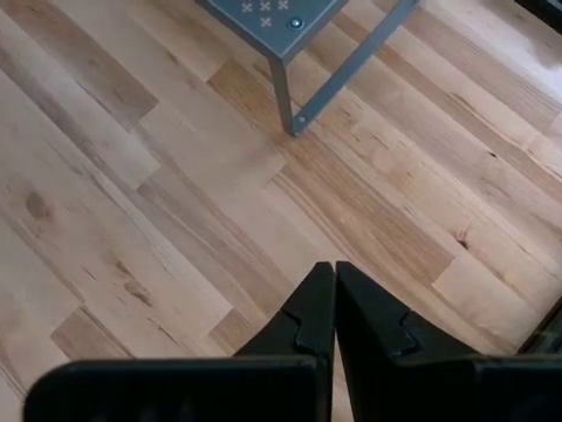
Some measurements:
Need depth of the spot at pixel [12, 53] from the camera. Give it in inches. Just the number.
16.1
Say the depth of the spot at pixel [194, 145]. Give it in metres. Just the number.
0.372
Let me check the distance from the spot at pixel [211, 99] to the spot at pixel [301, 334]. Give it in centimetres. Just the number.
35.0
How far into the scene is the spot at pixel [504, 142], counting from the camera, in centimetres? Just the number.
34.5
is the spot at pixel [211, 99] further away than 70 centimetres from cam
No
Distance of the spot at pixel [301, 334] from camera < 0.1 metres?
Yes
